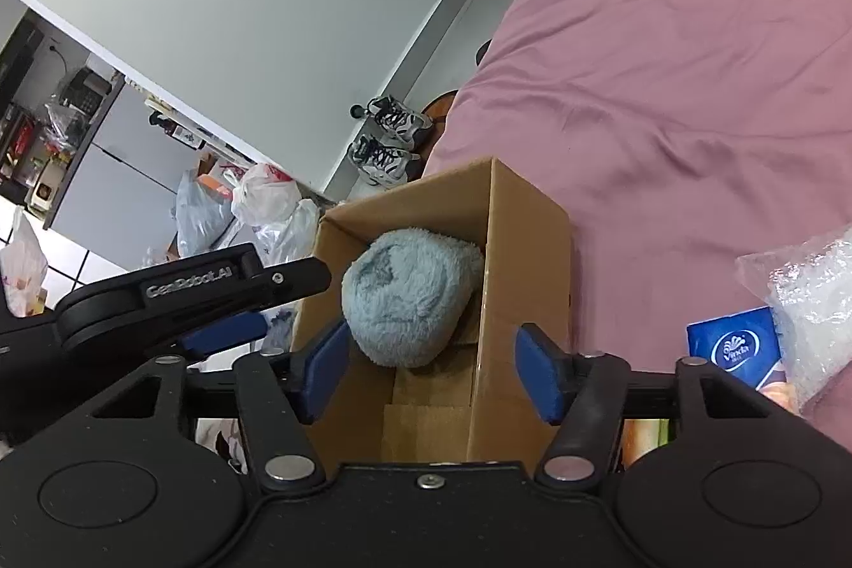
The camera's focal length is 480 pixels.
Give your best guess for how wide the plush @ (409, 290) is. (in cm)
Approximately 7.8 cm.

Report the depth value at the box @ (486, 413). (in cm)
Approximately 18.9 cm.

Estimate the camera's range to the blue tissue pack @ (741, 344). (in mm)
Approximately 182 mm.

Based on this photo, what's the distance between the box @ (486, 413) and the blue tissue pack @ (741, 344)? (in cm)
Approximately 12.4 cm.

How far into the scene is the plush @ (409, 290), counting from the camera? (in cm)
Approximately 28.2 cm.

